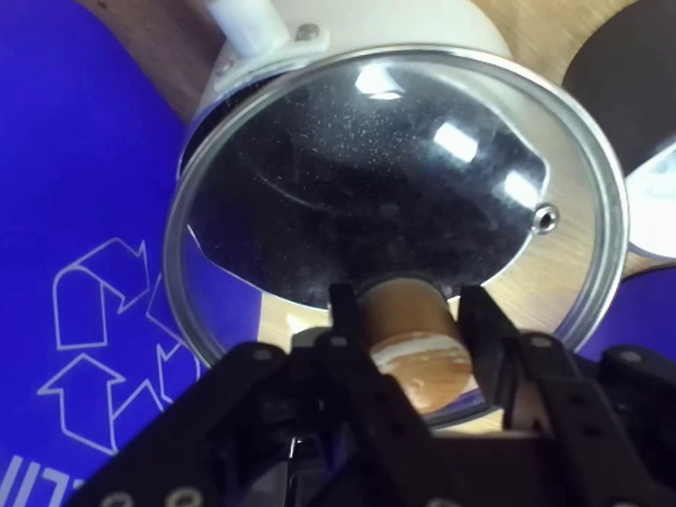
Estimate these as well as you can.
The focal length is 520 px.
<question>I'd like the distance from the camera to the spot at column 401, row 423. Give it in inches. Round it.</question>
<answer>4</answer>
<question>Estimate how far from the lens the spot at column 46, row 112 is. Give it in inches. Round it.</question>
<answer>9</answer>
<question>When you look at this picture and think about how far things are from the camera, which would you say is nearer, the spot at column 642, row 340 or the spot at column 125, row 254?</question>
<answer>spot at column 125, row 254</answer>
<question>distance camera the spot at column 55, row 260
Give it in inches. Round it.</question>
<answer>8</answer>
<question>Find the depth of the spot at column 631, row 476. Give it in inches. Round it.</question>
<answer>3</answer>
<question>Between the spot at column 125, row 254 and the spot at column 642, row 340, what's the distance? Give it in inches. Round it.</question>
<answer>13</answer>
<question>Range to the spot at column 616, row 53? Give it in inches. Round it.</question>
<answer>9</answer>
